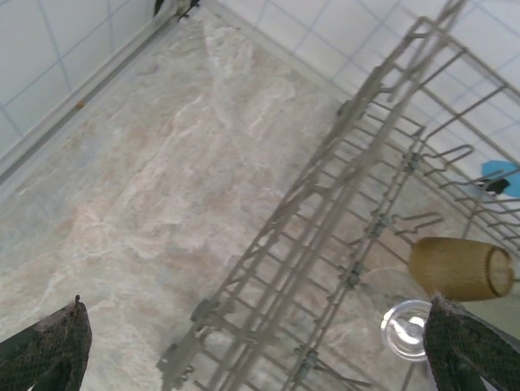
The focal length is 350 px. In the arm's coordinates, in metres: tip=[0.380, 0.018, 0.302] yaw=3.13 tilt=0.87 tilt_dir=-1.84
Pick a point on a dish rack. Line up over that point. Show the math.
Dish rack: at (279, 341)
Spot straight below the gripper: (173, 325)
Error right in the picture ≈ 0.117 m
Error up in the picture ≈ -0.016 m
Picture right, in the arm's axes = (cos(yaw), sin(yaw)) = (cos(3.13), sin(3.13)) = (-1.000, 0.012)
Picture up, in the arm's axes = (-sin(yaw), cos(yaw)) = (-0.012, -1.000)
Move = error right × picture right + error up × picture up = 0.117 × (-1.000, 0.012) + (-0.016) × (-0.012, -1.000) = (-0.117, 0.017) m
Goal = tip + move = (0.380, 0.018) + (-0.117, 0.017) = (0.263, 0.035) m
Length of the move = √((-0.117)² + 0.017²) = 0.118 m
Lined up already (within 0.02 m)? 0.118 ≥ 0.02, so no
